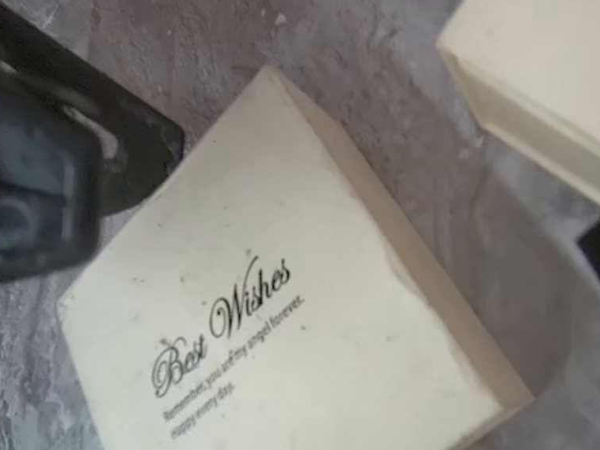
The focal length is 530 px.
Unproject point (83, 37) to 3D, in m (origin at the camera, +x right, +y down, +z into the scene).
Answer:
(-0.082, -0.065, 0.214)

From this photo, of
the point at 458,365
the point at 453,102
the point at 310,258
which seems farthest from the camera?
the point at 453,102

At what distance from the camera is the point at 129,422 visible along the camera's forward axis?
11.4 centimetres

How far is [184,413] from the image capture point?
0.106 meters

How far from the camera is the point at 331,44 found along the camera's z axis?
15.2cm

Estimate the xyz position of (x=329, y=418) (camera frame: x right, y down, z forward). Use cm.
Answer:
(0.5, 3.1, 8.7)

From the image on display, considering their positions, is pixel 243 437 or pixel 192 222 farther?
pixel 192 222

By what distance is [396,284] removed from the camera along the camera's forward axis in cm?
8.7

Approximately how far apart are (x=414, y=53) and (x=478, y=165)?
33 millimetres

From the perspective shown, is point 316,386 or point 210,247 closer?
point 316,386

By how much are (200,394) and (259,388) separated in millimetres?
15

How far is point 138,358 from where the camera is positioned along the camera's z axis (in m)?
0.117

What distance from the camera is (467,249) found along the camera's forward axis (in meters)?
0.119

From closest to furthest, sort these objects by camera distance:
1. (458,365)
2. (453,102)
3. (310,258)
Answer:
(458,365)
(310,258)
(453,102)

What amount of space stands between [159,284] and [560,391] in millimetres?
87

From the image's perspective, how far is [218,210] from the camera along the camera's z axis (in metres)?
0.114

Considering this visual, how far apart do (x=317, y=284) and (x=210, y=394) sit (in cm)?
3.1

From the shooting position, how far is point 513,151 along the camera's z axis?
118 millimetres

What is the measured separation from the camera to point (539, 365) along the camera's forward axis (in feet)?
0.346

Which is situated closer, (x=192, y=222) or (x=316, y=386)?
(x=316, y=386)

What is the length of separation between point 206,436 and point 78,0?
0.595ft

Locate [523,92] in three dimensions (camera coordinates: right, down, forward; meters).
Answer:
(0.036, -0.019, 0.085)

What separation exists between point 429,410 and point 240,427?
38 mm
